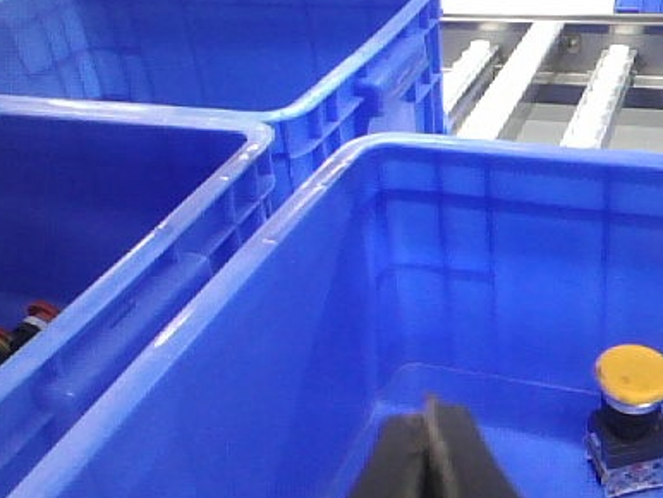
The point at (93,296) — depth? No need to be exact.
roughly 14 inches
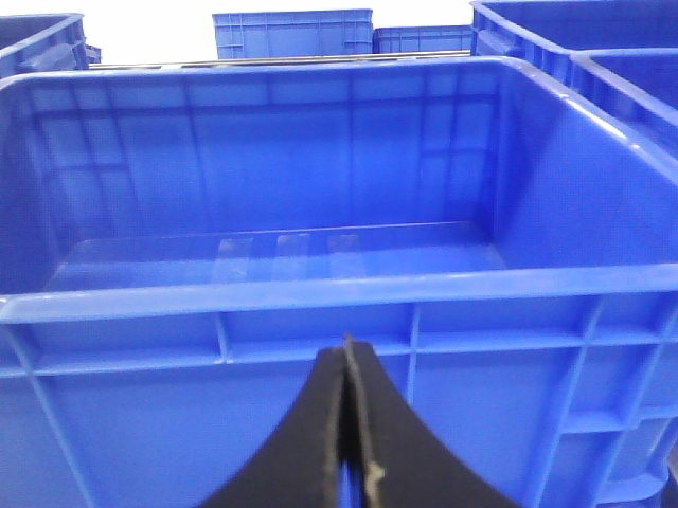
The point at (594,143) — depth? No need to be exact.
roughly 12 inches
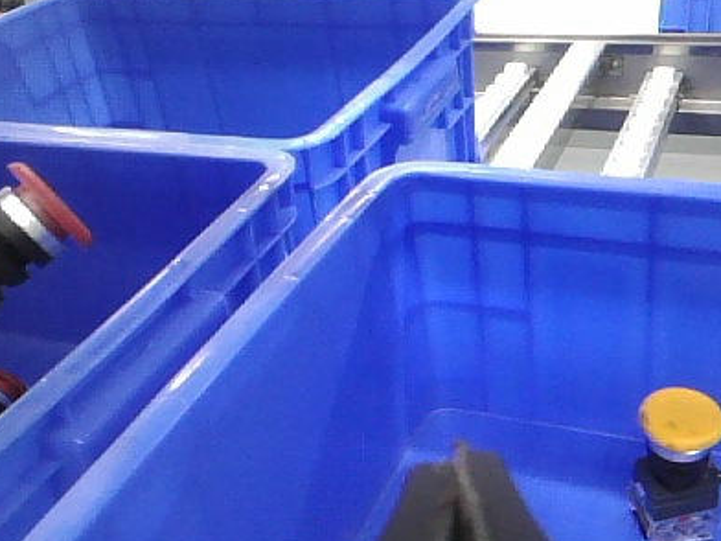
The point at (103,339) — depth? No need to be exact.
roughly 14 inches
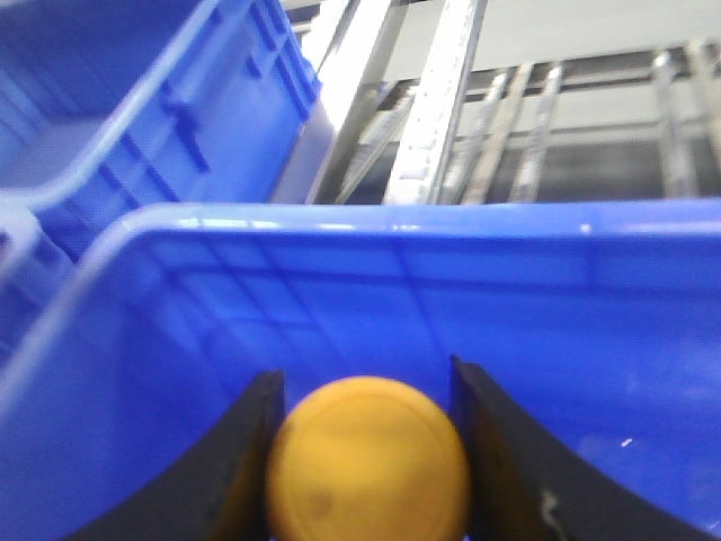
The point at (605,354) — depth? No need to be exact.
roughly 9 inches
